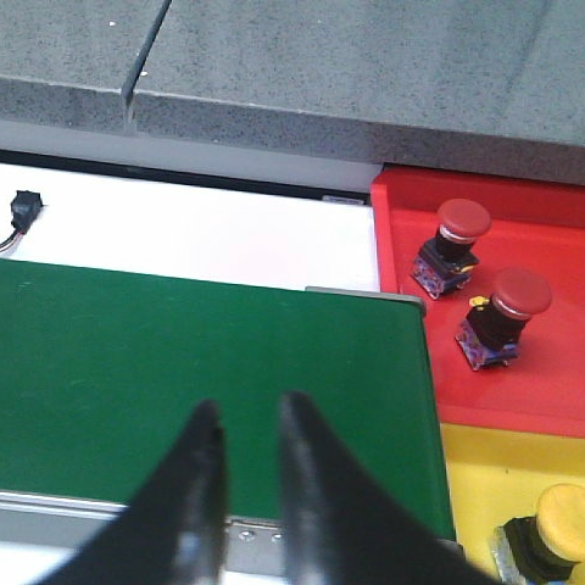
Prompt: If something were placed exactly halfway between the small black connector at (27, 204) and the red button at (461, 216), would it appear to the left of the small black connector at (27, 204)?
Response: No

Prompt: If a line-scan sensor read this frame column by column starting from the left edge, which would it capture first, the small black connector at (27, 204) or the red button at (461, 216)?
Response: The small black connector

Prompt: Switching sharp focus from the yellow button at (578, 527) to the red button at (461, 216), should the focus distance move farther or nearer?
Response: Farther

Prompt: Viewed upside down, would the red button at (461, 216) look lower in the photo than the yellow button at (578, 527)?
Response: Yes

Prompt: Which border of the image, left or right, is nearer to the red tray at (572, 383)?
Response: Right

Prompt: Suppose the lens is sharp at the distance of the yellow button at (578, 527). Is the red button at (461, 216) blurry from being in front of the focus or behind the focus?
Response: Behind the focus

